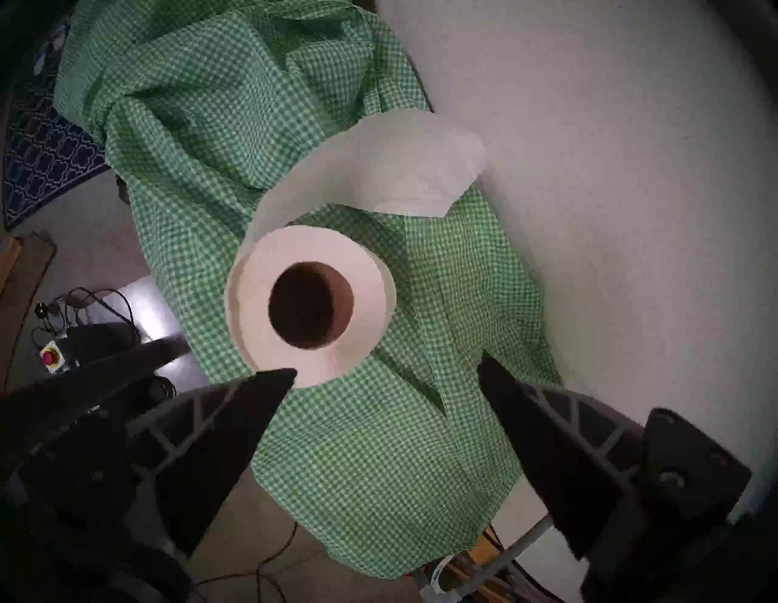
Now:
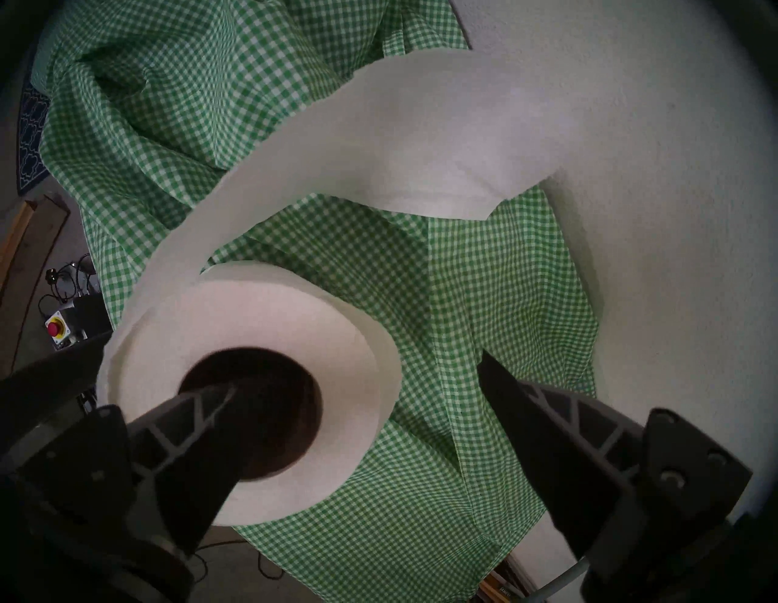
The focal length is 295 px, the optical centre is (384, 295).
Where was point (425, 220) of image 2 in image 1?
[401, 218]
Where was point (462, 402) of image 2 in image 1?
[440, 352]
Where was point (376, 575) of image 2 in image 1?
[386, 525]
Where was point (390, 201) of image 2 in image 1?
[378, 205]
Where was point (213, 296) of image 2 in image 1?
[296, 239]
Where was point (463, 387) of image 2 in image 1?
[440, 339]
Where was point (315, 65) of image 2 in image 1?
[325, 117]
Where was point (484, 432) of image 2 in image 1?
[462, 382]
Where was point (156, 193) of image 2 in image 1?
[214, 201]
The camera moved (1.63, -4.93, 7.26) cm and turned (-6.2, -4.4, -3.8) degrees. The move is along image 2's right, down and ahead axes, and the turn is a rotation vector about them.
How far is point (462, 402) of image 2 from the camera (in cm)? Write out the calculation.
Same point in image 1: (440, 352)
Lens distortion: small
With the camera's turn undone = (440, 352) rotated by (6.2, 4.4, 3.8) degrees = (460, 324)
Shift in y = 324 − 402 = -78 px
Pixels from centre = 324 − 295 = 29 px
Depth = (focal length × move down − pixels from centre × move ahead) / shift = (295 × (-4.93) − 29 × 7.26) / (-78) = (-1454.35 − 210.54) / (-78) = -1664.89 / (-78) = 21.3 cm
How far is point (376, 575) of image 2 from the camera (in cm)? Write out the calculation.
Same point in image 1: (386, 525)
Lens distortion: too large to triangulate
Depth by eye ≈ 23.0 cm
